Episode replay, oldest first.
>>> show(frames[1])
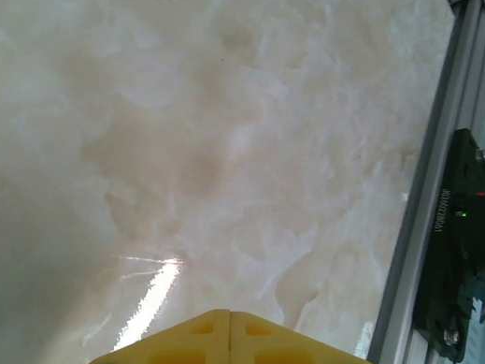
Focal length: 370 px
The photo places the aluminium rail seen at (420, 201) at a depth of 11.6 in.
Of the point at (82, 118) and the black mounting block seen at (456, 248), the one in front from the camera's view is the point at (82, 118).
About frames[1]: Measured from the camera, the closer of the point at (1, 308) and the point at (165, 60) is the point at (1, 308).
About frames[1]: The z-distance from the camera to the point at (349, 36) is 9.9 in.
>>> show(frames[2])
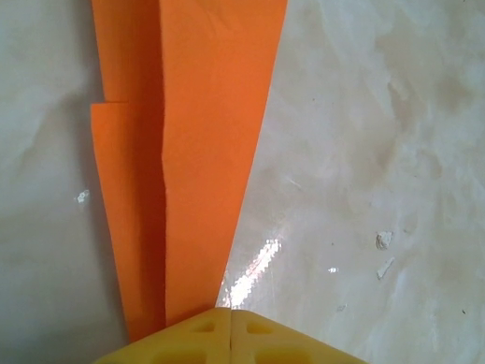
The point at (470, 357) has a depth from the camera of 6.0 in.
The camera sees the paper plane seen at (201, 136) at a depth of 3.6 in.
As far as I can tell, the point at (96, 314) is 3.1 in from the camera.
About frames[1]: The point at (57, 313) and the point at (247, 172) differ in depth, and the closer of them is the point at (57, 313).
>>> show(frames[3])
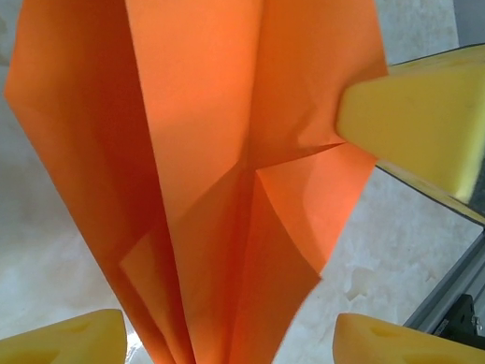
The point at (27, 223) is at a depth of 5.8 in.
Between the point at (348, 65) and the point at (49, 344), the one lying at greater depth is the point at (348, 65).
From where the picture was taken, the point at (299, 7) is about 3.7 in away.
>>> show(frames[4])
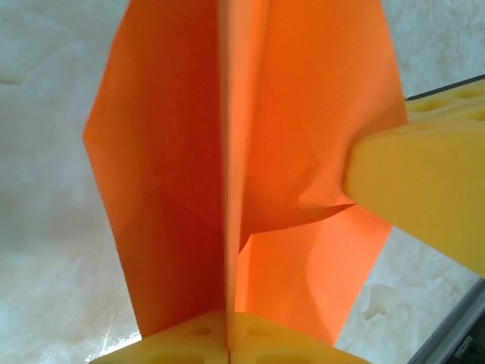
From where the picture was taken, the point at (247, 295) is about 3.7 in away.
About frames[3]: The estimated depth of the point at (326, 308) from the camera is 11.1 in.
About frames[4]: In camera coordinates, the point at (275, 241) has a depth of 3.5 in.
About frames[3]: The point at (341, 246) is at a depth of 11.8 in.
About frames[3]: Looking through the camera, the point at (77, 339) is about 2.8 in away.
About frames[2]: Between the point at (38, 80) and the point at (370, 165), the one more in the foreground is the point at (38, 80).
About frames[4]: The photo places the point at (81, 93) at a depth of 6.0 in.
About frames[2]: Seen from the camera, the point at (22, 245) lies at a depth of 2.9 in.
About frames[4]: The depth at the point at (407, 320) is 13.0 in.
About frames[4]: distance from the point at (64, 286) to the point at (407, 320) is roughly 11.8 in
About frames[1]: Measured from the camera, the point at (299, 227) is 7.7 in away.
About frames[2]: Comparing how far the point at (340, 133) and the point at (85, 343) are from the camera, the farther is the point at (340, 133).
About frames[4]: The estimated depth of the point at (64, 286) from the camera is 5.7 in.
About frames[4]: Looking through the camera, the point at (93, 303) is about 6.0 in away.
